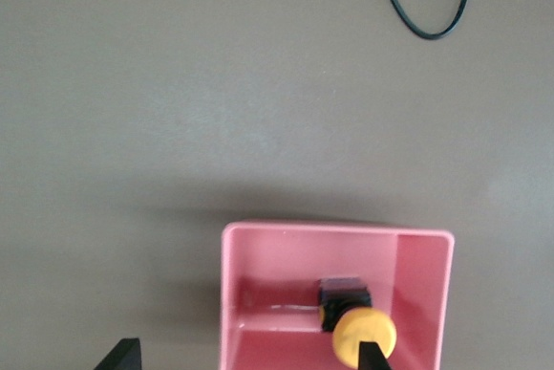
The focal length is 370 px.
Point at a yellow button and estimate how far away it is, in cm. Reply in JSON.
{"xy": [361, 324], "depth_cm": 22.2}
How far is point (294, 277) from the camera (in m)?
0.296
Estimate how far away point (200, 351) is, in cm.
30.1
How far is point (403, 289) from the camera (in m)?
0.287
